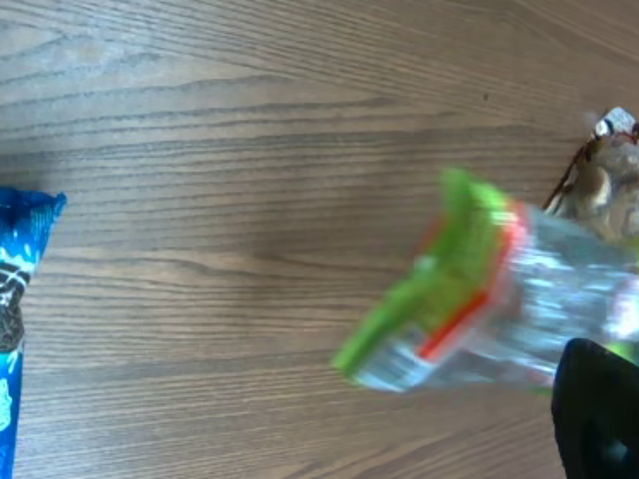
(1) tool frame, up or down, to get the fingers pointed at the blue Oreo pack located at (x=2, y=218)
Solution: Down.
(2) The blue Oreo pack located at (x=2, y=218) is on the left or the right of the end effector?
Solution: Left.
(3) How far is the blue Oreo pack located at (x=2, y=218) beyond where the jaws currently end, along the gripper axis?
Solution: 16.3cm.
